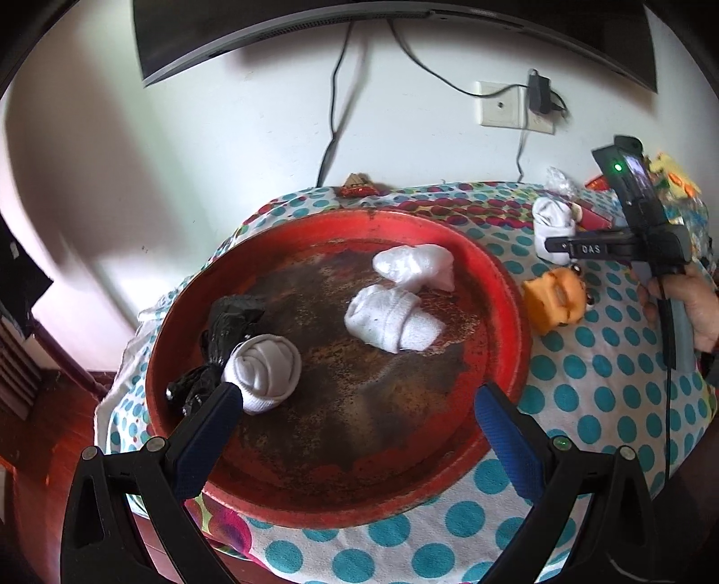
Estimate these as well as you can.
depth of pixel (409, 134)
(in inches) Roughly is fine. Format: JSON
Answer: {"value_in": 15}
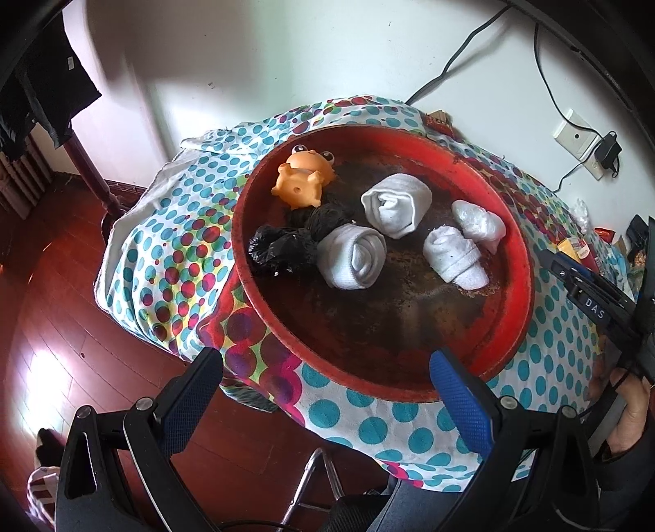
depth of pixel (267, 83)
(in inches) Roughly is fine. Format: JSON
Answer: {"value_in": 16}
